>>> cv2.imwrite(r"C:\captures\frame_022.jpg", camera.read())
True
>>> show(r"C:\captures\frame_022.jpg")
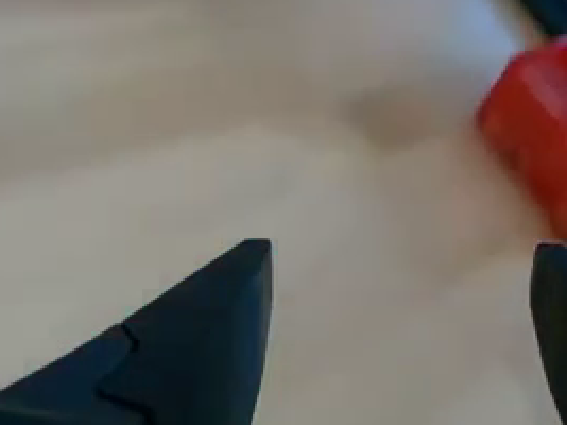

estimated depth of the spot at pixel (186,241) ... 34.6 cm.
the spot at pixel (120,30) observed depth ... 39.0 cm.
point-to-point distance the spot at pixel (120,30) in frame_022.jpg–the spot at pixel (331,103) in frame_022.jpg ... 14.1 cm.
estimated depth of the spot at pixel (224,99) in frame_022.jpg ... 40.3 cm.
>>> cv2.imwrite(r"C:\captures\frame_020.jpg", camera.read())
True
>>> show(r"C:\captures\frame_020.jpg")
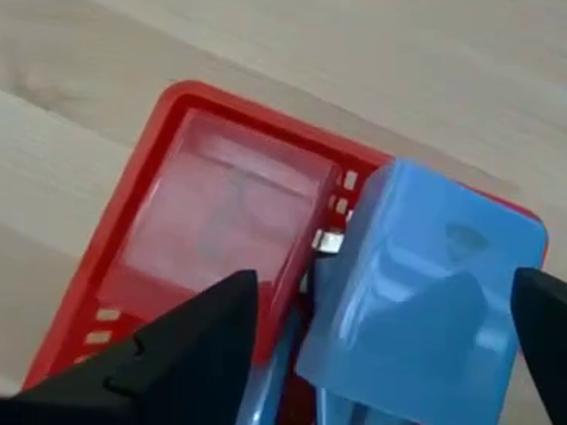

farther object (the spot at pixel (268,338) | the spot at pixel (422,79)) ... The spot at pixel (422,79).
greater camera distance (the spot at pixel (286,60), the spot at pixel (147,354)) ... The spot at pixel (286,60).
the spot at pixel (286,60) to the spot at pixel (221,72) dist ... 2.6 cm.
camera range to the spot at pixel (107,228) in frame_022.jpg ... 32.9 cm.
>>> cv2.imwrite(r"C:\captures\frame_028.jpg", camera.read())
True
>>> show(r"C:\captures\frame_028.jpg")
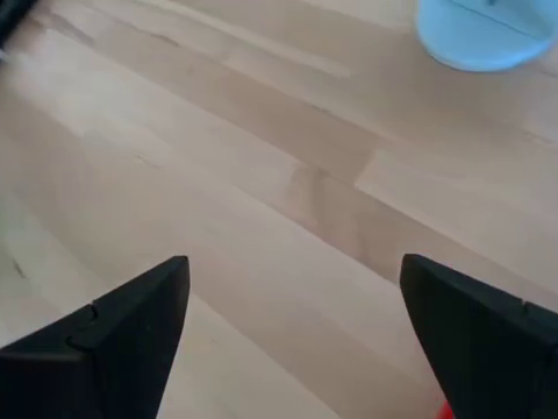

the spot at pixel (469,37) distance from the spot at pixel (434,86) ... 4.5 cm.
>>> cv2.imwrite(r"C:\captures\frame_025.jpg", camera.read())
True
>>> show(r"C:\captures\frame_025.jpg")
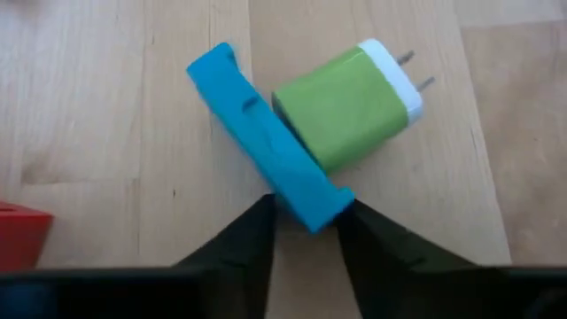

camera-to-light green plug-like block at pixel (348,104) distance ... 8.4 cm.
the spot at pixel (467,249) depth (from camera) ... 10.7 cm.
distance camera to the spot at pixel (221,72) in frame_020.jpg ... 20.2 cm.
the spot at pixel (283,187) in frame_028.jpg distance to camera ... 31.2 cm.
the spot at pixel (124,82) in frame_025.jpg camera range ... 12.1 cm.
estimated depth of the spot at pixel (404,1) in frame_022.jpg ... 55.3 cm.
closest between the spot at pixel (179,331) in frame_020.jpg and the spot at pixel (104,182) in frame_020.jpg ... The spot at pixel (179,331) in frame_020.jpg.
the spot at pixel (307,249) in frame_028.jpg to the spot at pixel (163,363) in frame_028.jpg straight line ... 21.0 cm.
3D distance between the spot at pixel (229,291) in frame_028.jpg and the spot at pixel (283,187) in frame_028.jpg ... 9.4 cm.
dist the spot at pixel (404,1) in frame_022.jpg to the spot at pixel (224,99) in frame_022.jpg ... 22.9 cm.
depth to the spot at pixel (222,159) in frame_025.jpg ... 11.4 cm.
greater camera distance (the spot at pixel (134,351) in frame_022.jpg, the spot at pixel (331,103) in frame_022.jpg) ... The spot at pixel (331,103) in frame_022.jpg.
